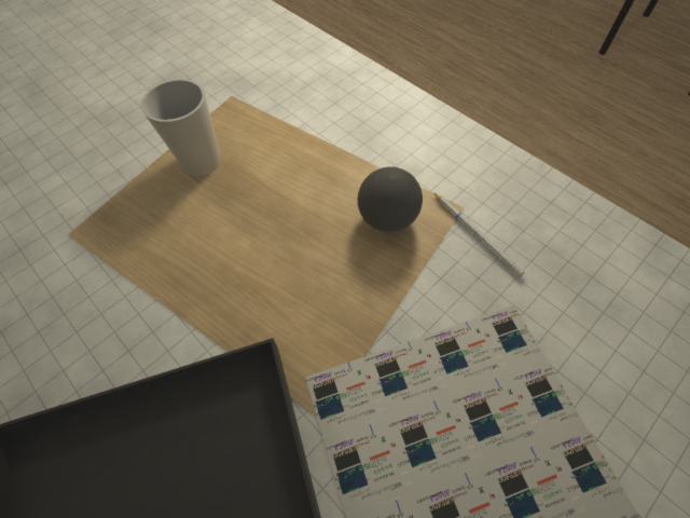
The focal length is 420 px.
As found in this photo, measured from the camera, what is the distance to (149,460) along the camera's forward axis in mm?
348

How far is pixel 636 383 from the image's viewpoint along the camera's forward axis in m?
0.371

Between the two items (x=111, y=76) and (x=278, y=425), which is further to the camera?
(x=111, y=76)

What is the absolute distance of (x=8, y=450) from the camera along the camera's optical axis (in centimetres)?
35.0

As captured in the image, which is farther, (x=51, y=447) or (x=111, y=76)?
(x=111, y=76)

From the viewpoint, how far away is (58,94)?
59.0 centimetres

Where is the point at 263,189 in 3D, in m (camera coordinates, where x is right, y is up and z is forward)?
(-0.094, 0.081, 0.492)

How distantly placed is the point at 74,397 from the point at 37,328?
0.088m

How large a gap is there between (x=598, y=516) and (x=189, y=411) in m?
0.336

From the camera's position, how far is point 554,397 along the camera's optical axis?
366 mm

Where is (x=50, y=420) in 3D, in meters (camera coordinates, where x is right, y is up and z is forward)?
(-0.251, -0.137, 0.361)

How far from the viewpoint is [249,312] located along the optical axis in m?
0.415

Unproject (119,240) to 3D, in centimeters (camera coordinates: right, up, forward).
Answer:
(-24.6, 2.1, 46.2)

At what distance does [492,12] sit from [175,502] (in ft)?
7.449

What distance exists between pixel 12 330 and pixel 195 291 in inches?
7.01

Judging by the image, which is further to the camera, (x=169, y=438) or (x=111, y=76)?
(x=111, y=76)

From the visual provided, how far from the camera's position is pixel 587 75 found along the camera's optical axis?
68.31 inches

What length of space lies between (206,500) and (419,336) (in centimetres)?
22.3

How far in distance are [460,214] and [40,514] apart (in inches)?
17.96

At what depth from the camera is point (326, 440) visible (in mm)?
354

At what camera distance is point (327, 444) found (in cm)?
35.3
